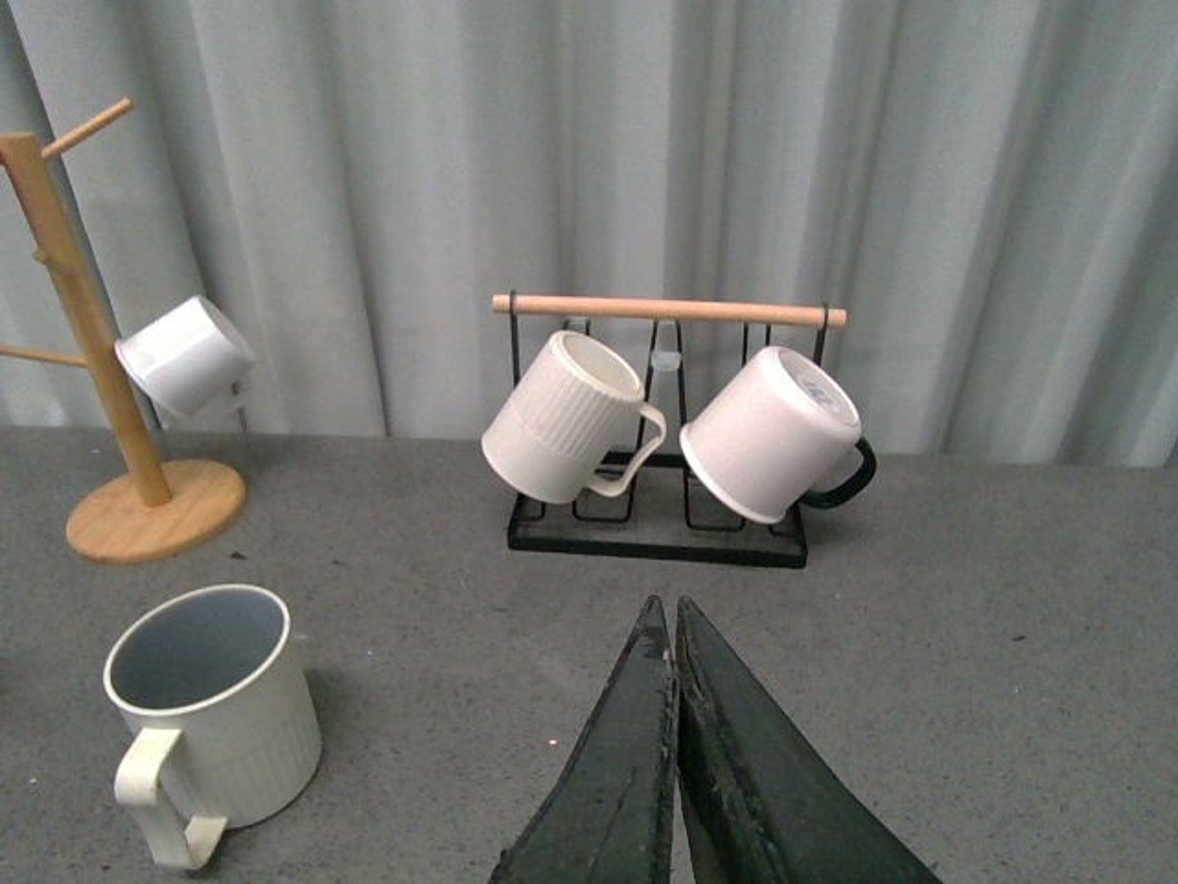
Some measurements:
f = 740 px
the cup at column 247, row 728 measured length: 11.6 centimetres.
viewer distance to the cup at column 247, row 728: 33.2 centimetres.
